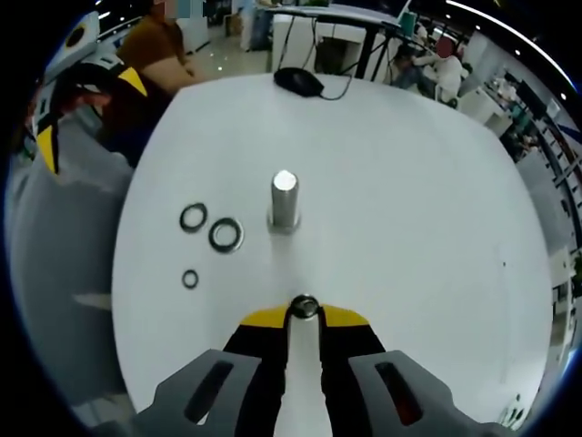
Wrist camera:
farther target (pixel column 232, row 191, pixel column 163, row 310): pixel column 232, row 191
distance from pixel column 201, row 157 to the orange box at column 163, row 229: not found
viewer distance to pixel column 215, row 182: 205 mm
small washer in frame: YES
